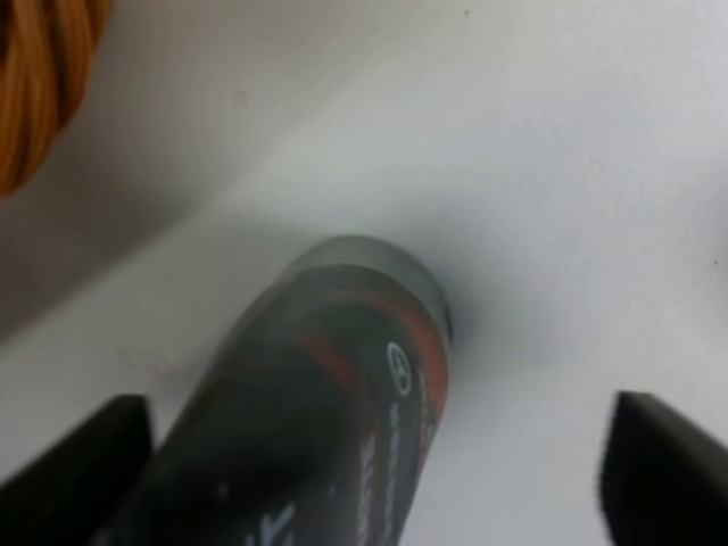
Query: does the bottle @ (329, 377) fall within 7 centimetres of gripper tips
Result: yes
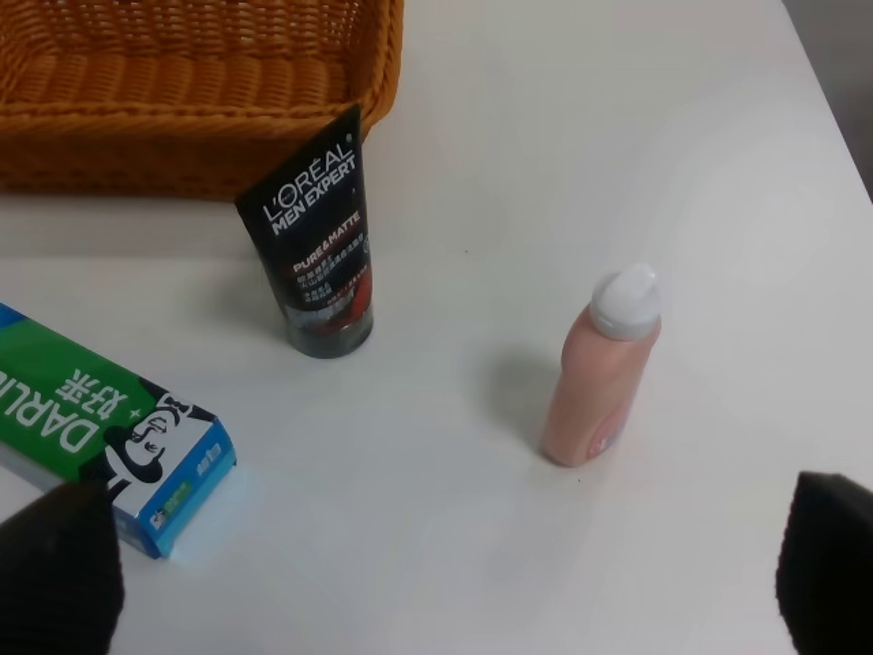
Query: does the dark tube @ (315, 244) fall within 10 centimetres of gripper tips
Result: no
